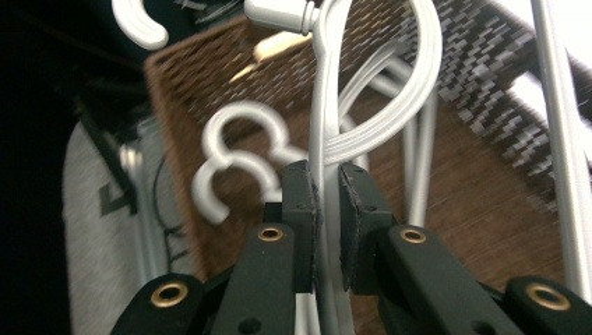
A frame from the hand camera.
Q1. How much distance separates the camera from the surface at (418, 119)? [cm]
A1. Depth: 30.6 cm.

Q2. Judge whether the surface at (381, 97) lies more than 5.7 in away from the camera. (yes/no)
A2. yes

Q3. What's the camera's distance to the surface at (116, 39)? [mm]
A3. The depth is 1015 mm.

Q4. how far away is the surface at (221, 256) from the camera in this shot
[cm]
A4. 20.6 cm from the camera.

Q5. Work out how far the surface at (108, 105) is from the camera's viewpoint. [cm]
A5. Maybe 107.9 cm.

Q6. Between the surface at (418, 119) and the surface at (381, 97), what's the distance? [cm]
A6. approx 4.6 cm

